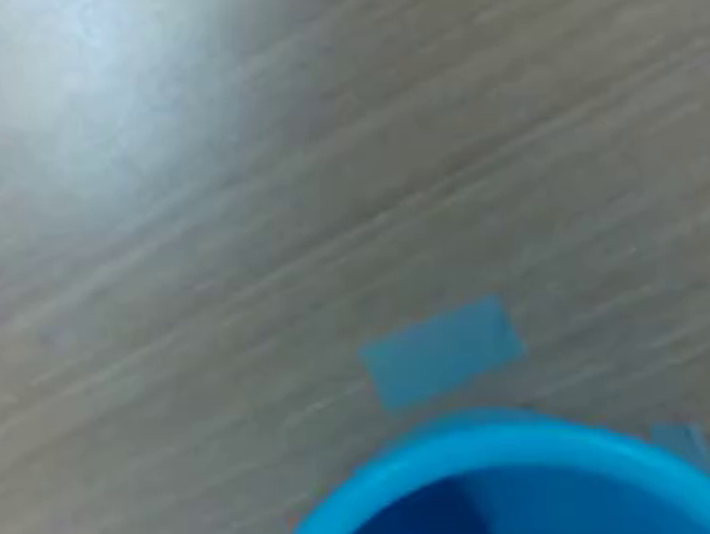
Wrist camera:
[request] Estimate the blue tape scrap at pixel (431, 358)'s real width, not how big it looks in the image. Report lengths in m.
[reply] 0.017 meters
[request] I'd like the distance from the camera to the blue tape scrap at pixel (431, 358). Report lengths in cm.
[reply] 26.0 centimeters
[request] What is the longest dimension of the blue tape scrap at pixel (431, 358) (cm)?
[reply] 3.4 centimeters
